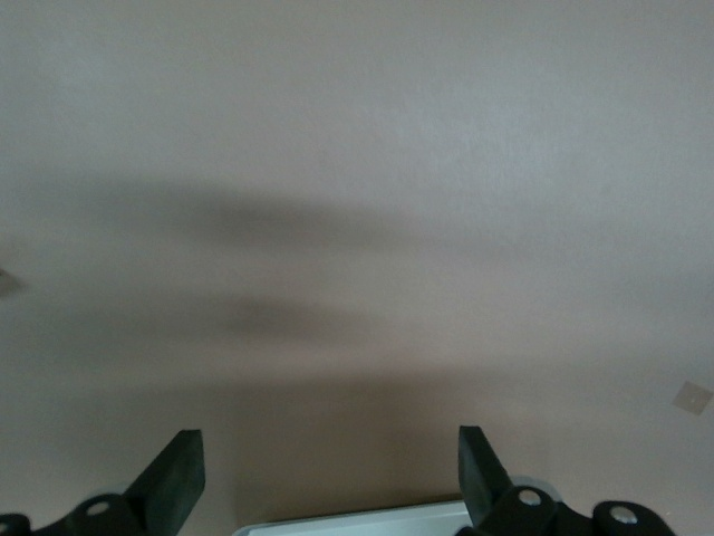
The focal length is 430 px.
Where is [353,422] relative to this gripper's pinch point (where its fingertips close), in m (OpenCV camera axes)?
(0.004, 0.062, 0.195)

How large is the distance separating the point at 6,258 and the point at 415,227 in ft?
1.015

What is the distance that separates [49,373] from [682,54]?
53.2cm

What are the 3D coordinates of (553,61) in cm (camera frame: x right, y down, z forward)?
(13.6, -14.8, 30.2)

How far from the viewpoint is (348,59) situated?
0.298 meters

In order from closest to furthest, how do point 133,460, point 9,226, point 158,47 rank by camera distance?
point 158,47
point 9,226
point 133,460

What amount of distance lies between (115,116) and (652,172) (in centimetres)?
39.3

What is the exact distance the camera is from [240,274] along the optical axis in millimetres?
330

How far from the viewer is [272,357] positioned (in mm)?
346

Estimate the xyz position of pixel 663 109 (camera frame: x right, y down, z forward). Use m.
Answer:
(0.219, -0.118, 0.310)

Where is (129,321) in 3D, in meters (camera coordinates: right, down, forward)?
(-0.180, 0.038, 0.336)

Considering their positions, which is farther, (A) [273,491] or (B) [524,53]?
(A) [273,491]

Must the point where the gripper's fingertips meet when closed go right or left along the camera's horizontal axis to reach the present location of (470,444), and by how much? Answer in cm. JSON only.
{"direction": "right", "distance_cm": 4.4}

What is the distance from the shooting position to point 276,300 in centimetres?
33.5

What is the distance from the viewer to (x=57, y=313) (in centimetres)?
33.4

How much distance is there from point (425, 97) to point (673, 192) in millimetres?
201

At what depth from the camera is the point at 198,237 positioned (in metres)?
0.323

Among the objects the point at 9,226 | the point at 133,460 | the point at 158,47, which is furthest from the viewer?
the point at 133,460

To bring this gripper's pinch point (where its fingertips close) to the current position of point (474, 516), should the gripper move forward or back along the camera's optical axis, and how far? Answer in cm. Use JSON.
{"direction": "back", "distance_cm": 3.5}

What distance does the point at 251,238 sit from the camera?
324mm

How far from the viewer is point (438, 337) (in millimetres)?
345

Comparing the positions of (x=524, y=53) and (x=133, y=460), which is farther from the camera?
(x=133, y=460)

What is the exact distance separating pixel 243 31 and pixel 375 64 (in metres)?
0.092

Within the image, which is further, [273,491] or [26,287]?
[273,491]

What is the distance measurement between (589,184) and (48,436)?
0.477 m

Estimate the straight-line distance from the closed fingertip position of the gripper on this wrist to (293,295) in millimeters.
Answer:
181

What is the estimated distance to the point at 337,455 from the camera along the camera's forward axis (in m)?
0.366
